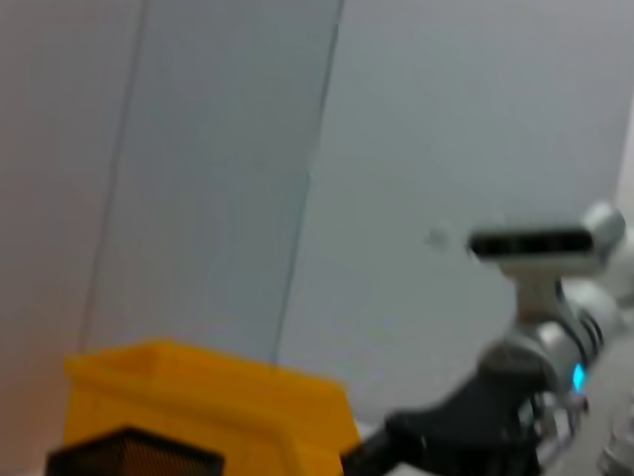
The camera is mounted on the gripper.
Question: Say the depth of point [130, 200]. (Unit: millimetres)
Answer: 655

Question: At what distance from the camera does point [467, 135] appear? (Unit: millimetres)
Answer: 922

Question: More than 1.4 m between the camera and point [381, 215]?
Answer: No

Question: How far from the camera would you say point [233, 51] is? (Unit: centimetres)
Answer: 77.2

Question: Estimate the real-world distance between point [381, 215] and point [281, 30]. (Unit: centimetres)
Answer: 27.8

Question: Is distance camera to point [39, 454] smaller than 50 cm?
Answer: No

